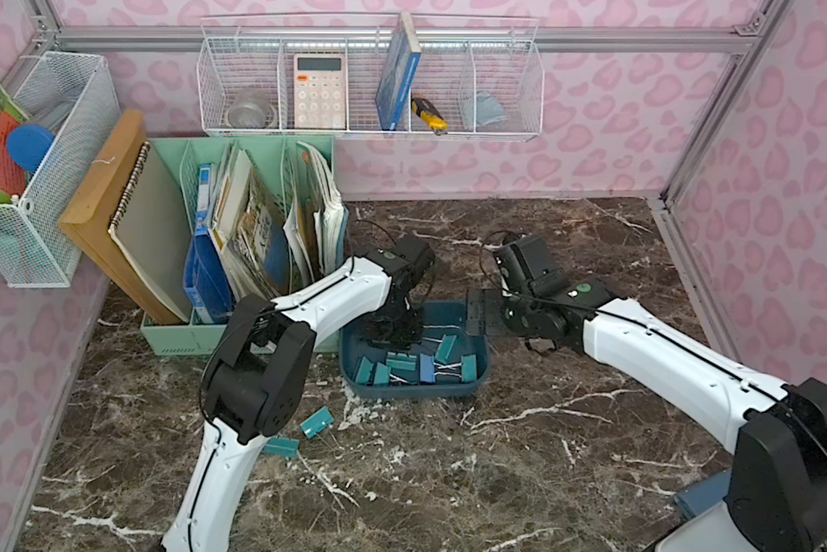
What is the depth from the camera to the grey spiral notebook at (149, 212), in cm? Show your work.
Physical span ≈ 24.1 cm
Edges: (149, 140), (149, 285)
Apparent span = 285 - 140 = 145 px
Focal length ≈ 560 px
Depth = focal length * physical span / apparent span = 560 * 24.1 / 145 = 93.1 cm
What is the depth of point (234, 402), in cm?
58.9
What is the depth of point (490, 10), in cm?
95.3
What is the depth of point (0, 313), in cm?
84.9
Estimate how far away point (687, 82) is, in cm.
106.2
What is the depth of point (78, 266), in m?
0.840
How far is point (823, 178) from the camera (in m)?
0.872
